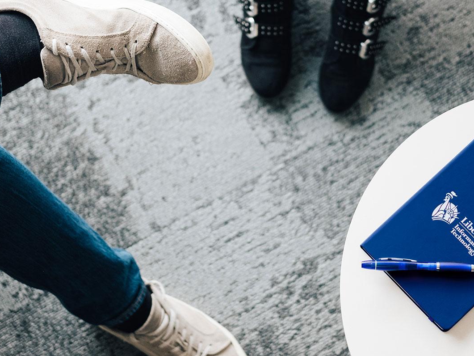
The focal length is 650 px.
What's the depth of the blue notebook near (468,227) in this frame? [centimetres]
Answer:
77.7 centimeters.
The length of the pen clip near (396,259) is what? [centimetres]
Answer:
4.7 centimeters.
